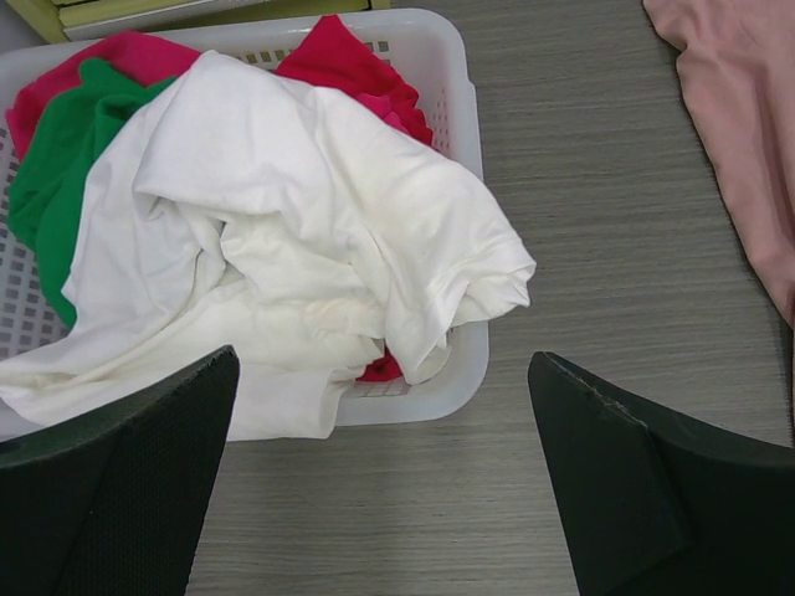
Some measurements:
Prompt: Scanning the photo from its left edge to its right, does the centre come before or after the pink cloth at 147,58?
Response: After

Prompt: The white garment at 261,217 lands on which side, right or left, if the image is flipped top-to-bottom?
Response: Left

